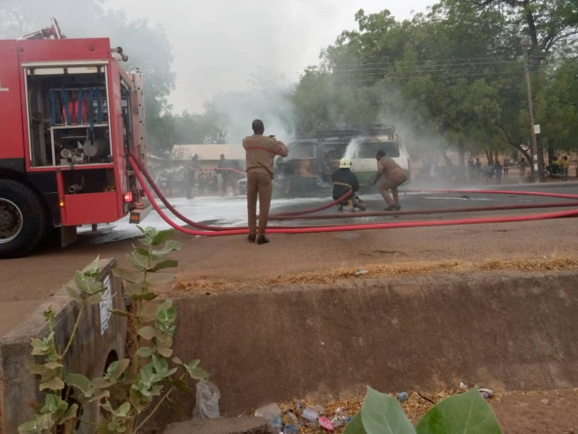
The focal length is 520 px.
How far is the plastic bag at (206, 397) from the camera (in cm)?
324.6
